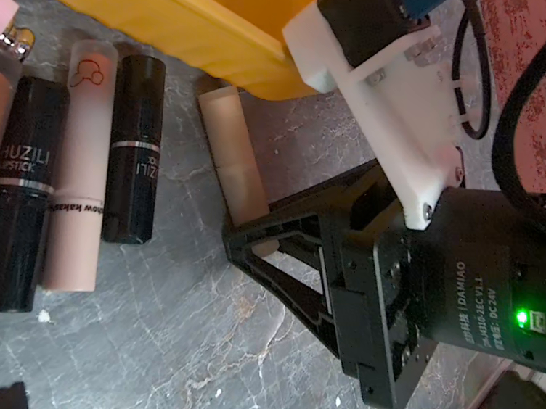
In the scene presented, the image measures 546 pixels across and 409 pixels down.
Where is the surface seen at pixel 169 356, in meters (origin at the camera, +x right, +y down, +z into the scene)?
(-0.047, 0.062, 0.230)

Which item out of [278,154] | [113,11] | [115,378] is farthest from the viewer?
[278,154]

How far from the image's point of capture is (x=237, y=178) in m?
0.254

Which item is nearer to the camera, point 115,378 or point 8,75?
point 8,75

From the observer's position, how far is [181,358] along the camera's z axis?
0.770 feet

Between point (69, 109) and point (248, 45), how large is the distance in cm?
7.5

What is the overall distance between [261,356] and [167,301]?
69mm

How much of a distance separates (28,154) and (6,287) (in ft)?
0.136

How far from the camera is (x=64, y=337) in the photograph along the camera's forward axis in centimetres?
19.4

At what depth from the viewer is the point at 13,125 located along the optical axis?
167mm

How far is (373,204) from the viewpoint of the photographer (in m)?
0.197

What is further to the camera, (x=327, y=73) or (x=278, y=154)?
(x=278, y=154)

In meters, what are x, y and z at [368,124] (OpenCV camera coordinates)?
(0.034, -0.028, 0.175)

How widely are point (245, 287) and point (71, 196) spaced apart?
4.50 inches

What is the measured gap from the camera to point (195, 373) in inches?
9.48

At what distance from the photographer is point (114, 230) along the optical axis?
0.196 meters

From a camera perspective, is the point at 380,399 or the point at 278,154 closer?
the point at 380,399

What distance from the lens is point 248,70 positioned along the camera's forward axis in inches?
9.16

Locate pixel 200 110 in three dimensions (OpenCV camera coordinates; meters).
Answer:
(-0.038, -0.047, 0.252)

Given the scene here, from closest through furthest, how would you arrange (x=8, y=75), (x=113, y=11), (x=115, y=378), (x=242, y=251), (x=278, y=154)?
(x=8, y=75), (x=113, y=11), (x=115, y=378), (x=242, y=251), (x=278, y=154)

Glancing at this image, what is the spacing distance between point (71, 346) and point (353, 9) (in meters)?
0.160

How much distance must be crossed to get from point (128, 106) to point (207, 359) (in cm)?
11.9

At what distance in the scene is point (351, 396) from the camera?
0.335 m
